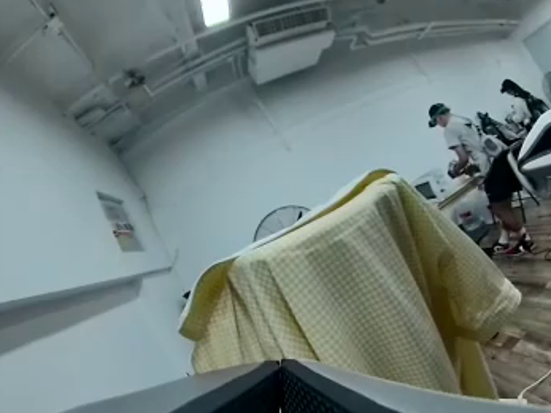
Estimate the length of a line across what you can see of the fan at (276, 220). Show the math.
Actual size ≈ 60.4 cm
Edges: (254, 232), (305, 206)
Size in the image = sqrt((305 - 254)^2 + (232 - 206)^2) = 57 px
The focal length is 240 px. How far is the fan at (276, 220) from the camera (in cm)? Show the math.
Depth = focal length * actual size / size in the image = 240 * 60.4 / 57 = 254.3 cm
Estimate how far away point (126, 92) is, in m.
1.898
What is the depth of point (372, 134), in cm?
303.2
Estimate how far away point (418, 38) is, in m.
3.278
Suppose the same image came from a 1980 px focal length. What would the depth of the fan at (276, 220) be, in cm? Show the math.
Depth = focal length * actual size / size in the image = 1980 * 60.4 / 57 = 2098.1 cm
